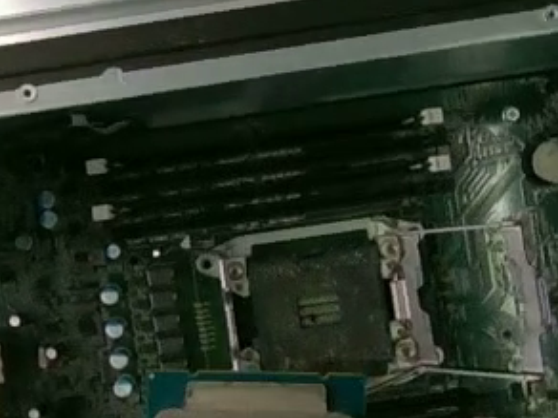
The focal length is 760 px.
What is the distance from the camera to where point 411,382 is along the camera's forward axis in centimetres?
34.8

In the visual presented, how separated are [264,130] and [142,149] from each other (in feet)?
0.184

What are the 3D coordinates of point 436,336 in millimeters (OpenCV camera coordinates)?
(70, 57, 350)

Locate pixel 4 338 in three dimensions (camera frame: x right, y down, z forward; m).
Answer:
(-0.124, 0.059, 0.336)

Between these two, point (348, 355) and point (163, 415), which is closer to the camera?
point (163, 415)

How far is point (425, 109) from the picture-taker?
335 millimetres

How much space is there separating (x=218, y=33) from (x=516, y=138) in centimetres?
20.1

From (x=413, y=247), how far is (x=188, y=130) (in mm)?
113

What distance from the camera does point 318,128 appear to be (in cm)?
34.6

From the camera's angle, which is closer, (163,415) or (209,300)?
(163,415)

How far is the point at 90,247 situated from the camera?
0.339m

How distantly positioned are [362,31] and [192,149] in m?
0.159

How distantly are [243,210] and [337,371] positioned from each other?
0.270 feet

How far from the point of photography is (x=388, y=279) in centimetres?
34.4

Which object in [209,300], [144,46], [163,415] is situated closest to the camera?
[163,415]

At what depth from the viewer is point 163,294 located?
1.105 feet

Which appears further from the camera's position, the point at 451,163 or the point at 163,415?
the point at 451,163

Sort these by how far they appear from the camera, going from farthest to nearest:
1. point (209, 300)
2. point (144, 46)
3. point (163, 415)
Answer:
point (209, 300) > point (144, 46) > point (163, 415)

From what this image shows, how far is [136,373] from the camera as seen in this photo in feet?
1.113

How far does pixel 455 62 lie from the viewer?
299mm

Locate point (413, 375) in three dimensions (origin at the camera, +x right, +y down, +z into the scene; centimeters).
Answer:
(5.9, 7.4, 34.7)

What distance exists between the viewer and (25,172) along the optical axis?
33.9 cm

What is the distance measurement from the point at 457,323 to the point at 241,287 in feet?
0.323
